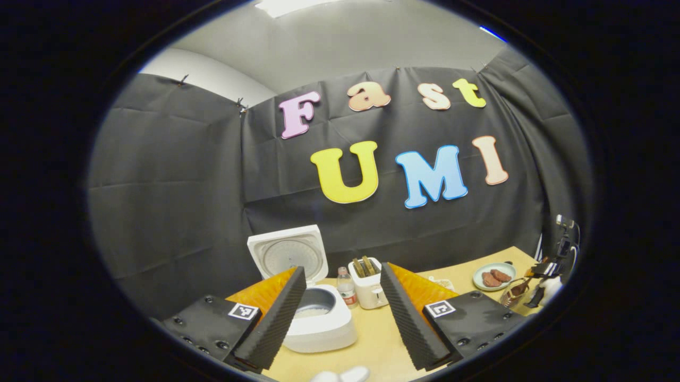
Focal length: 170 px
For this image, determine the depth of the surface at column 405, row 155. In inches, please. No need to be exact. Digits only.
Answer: 31
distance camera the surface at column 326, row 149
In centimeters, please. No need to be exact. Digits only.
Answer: 90
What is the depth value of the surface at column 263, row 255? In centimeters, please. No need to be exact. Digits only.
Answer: 50
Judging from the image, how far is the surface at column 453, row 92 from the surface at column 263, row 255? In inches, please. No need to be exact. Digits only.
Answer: 54
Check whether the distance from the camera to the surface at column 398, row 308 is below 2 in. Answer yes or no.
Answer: no
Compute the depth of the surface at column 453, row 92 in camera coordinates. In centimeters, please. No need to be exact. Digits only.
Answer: 70
